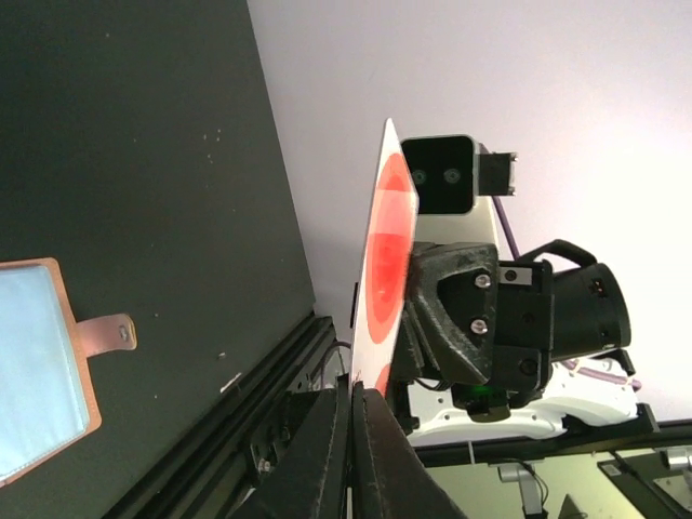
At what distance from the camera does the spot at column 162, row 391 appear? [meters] ~0.32 m
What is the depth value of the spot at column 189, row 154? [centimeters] ~42 cm
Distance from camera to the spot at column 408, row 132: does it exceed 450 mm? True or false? true
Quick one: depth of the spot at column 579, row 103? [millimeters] ~673 mm
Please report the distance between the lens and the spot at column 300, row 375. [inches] ~22 in
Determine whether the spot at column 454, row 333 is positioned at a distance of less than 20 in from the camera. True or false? true
